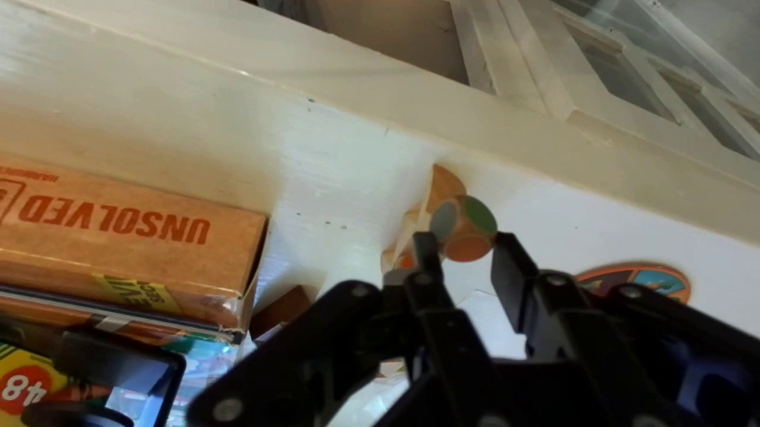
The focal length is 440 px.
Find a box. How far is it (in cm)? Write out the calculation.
Position in the image: (109, 241)
Endpoints: (111, 302), (135, 185)
Size in pixels = √((135 - 111)² + (302 - 185)²) = 119 px
Physical size ≈ 5.5 cm
Depth = focal length · physical size / size in pixels = 440 · 5.5 / 119 = 20.3 cm
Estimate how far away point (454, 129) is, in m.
0.201
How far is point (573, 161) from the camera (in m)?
0.224
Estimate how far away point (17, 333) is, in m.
0.199
